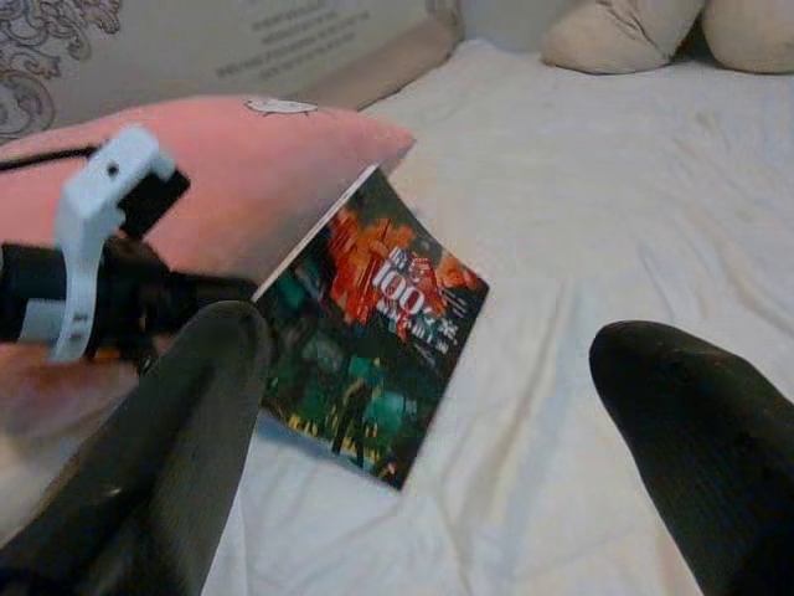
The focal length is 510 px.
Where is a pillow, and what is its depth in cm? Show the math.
Pixel: (604, 36)
Edge pixels: (545, 36), (685, 36)
Span in pixels = 685 − 545 = 140 px
Real span ≈ 24.5 cm
Distance = focal length × real span ÷ span in pixels = 510 × 24.5 ÷ 140 = 89.2 cm
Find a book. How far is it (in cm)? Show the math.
Pixel: (370, 309)
Edge pixels: (281, 266), (453, 369)
Span in pixels = √((453 − 281)² + (369 − 266)²) = 200 px
Real span ≈ 14.0 cm
Distance = focal length × real span ÷ span in pixels = 510 × 14.0 ÷ 200 = 35.7 cm
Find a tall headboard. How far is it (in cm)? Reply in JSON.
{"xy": [81, 61], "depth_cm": 50.5}
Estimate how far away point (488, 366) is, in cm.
35.7
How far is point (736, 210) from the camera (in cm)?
50.9
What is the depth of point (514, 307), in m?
0.408
